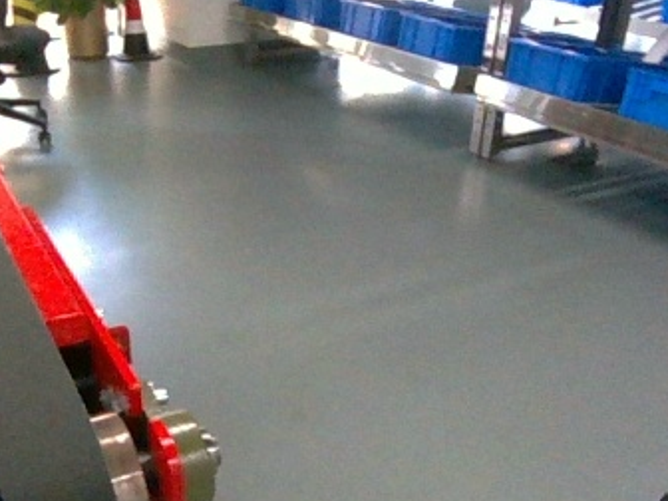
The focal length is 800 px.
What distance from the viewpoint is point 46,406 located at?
46.7cm

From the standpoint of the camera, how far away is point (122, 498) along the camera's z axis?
17.24 inches

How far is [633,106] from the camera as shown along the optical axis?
2641mm

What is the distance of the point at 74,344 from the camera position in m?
0.56

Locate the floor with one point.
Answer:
(436, 338)

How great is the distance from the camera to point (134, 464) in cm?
44.8

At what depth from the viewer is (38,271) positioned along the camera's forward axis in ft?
2.06

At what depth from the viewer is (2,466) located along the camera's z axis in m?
0.42

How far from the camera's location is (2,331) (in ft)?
1.77
